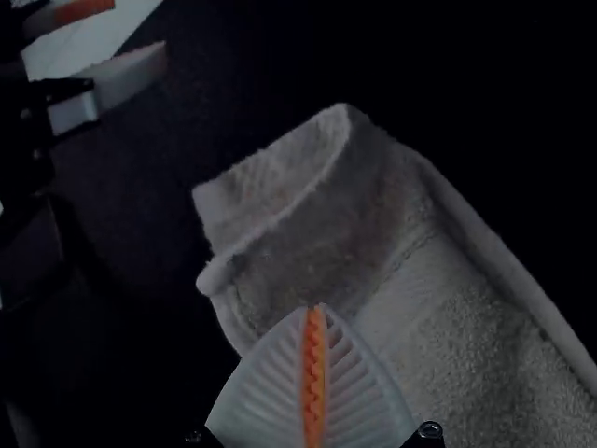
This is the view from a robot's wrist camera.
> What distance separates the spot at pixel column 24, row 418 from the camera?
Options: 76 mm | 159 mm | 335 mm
335 mm
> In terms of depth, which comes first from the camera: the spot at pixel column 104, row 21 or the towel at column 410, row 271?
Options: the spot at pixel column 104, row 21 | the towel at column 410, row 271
the towel at column 410, row 271
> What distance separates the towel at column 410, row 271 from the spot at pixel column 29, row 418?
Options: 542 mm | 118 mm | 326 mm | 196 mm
326 mm
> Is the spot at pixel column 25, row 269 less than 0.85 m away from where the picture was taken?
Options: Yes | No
Yes
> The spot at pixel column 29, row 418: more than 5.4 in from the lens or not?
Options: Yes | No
Yes
